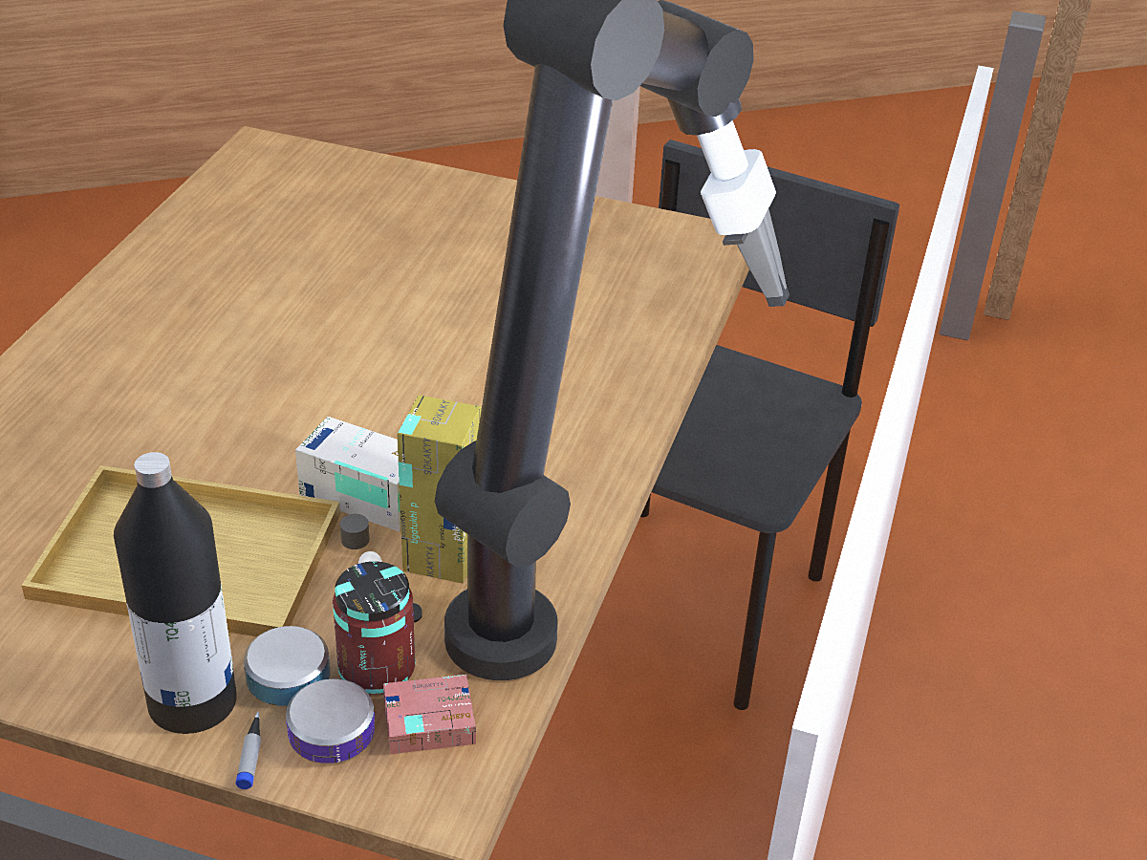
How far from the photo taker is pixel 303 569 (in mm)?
1696

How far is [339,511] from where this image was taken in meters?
1.792

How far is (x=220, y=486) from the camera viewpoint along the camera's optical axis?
179.6 cm

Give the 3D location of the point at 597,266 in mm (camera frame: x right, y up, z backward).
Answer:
(35, 233, -2226)

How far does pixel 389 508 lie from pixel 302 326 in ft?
1.389

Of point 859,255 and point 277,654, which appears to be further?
point 859,255

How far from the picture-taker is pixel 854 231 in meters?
2.625

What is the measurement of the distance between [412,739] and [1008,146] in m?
2.396

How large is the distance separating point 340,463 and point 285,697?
0.303 metres

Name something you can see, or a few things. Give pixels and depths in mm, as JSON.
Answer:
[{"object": "marker", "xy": [249, 756], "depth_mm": 1501}]

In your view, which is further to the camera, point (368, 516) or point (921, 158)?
point (921, 158)

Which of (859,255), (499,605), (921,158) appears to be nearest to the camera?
(499,605)

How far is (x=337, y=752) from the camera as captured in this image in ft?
4.934

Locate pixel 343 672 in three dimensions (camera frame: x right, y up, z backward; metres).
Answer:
(-0.232, -0.245, -1.582)

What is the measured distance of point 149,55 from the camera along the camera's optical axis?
156.85 inches

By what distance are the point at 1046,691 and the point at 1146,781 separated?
0.240 metres

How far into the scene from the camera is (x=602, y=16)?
122.8 centimetres

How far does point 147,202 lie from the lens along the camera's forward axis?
411.2 centimetres
